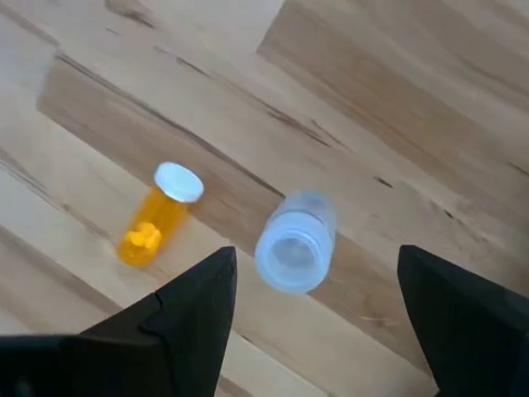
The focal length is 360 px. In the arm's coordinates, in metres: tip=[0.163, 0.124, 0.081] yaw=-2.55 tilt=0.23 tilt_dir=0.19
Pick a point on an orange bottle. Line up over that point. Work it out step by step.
Orange bottle: pixel (159, 215)
Where the gripper would land: (344, 185)
Gap right in the image ≈ -0.109 m
Gap up in the image ≈ -0.020 m
Image right, in the arm's axes = (cos(yaw), sin(yaw)) = (cos(-2.55), sin(-2.55)) = (-0.830, -0.558)
Image up, in the arm's axes = (-sin(yaw), cos(yaw)) = (0.558, -0.830)
Move = gap right * image right + gap up * image up = -0.109 * (-0.830, -0.558) + (-0.020) * (0.558, -0.830) = (0.079, 0.077) m
New position = tip + move = (0.163, 0.124) + (0.079, 0.077) = (0.242, 0.201) m
Length of the move = sqrt(0.079^2 + 0.077^2) = 0.110 m
Lined up already (within 0.02 m)? 0.110 >= 0.02, so no
